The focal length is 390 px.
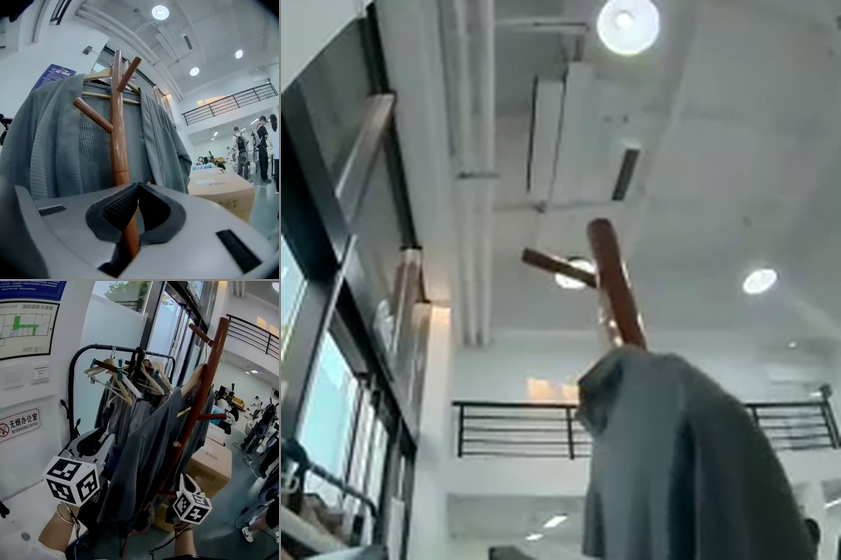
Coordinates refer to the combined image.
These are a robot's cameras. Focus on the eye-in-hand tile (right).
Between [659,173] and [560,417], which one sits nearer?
[659,173]

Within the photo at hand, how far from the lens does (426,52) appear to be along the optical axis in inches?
104.21

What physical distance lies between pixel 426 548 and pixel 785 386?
5828mm

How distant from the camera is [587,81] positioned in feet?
12.131

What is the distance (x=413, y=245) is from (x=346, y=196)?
224.3 centimetres

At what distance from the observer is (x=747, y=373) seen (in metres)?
6.083

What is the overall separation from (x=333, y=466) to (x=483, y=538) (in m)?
3.958

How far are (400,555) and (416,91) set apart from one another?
3.980 metres

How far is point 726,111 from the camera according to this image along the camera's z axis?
4181 millimetres

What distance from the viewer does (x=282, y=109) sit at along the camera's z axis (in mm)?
997

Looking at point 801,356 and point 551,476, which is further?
point 801,356

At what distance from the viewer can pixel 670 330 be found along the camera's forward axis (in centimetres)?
641.3

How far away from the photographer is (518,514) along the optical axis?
14.942ft

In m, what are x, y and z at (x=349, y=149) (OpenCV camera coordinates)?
(-1.208, -0.834, 2.089)

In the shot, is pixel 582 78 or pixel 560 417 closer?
pixel 582 78

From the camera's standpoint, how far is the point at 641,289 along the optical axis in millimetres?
5987

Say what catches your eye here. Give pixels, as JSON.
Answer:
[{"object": "grey garment", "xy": [688, 474]}]

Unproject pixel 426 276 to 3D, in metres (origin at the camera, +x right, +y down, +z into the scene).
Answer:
(-1.555, -0.080, 4.384)
